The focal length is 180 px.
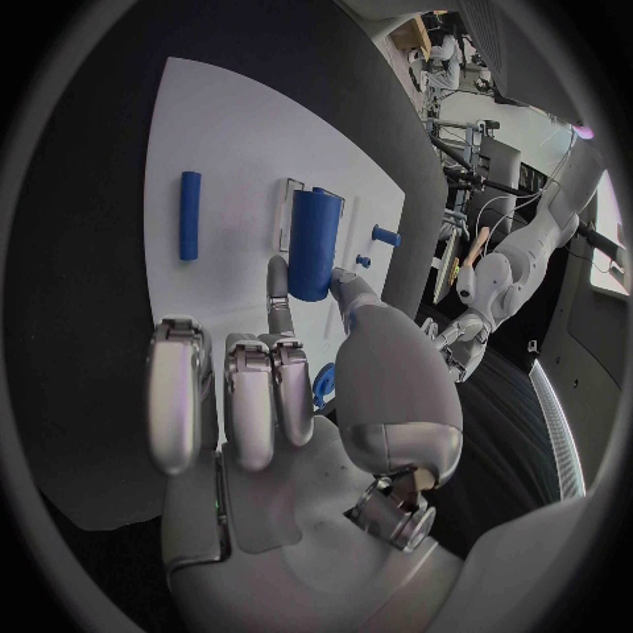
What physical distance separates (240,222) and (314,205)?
7.3cm

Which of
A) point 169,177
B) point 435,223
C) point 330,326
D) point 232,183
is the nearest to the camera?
point 169,177

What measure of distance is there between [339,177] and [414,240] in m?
0.328

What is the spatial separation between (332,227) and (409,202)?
1.084 ft

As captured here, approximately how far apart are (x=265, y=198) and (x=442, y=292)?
167.9 centimetres

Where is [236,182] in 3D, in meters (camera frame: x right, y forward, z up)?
(-0.062, 0.122, 0.088)

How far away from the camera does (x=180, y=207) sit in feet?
0.317

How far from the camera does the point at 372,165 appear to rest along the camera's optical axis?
209mm

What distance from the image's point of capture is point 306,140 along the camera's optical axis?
0.143m

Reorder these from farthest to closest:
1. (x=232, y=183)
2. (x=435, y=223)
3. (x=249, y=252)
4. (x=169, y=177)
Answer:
1. (x=435, y=223)
2. (x=249, y=252)
3. (x=232, y=183)
4. (x=169, y=177)

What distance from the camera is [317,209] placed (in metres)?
0.103

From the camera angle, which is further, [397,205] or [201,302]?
[397,205]

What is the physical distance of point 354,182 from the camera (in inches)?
7.86

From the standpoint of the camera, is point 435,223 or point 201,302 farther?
point 435,223

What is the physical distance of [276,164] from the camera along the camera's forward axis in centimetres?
13.6

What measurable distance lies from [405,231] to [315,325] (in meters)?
0.282

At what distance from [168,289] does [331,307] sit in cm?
20.7

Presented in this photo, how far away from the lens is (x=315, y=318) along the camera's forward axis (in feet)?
0.809

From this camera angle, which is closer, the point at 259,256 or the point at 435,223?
the point at 259,256

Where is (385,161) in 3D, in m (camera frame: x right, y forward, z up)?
(0.118, 0.230, 0.200)

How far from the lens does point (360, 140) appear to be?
185 mm

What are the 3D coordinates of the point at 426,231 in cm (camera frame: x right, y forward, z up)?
(34.9, 45.2, 20.8)

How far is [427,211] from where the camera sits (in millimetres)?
413
